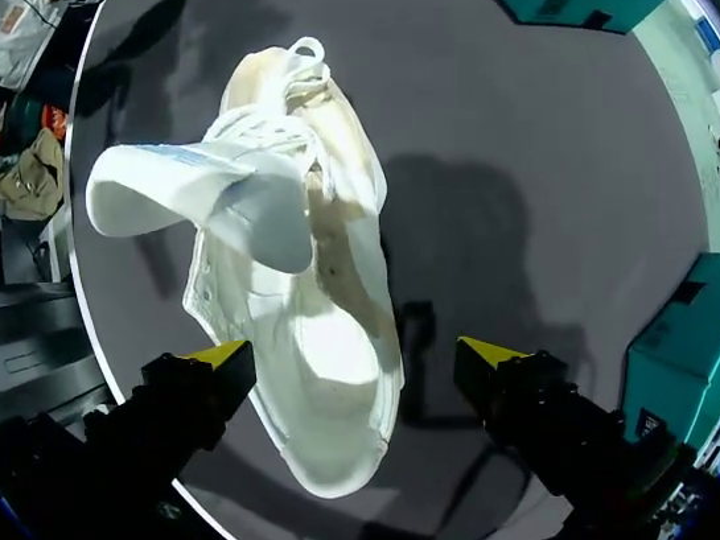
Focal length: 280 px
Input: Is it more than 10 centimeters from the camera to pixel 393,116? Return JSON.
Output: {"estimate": true}
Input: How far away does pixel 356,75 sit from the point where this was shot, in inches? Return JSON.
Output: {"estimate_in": 7.8}
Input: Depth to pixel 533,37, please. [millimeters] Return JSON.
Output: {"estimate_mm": 182}
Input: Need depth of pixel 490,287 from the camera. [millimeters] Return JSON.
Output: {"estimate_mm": 209}
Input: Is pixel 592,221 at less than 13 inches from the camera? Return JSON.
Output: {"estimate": true}
